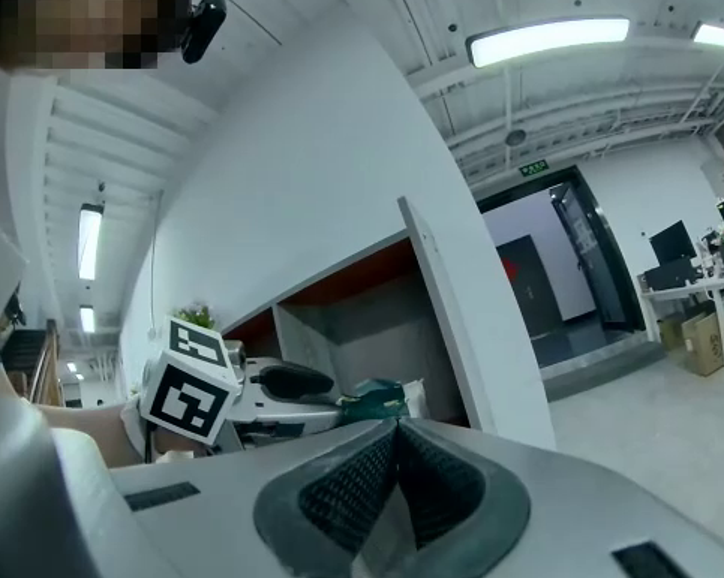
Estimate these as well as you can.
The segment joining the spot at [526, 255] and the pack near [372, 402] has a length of 12.4 feet.
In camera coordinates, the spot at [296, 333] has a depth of 1.3 feet.
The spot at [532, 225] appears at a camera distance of 9.6 feet.
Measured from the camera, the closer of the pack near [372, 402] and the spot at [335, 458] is the spot at [335, 458].
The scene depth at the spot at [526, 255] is 9.8 feet.
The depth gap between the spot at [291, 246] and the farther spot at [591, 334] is 5.4 feet.
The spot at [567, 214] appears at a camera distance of 8.5 feet.
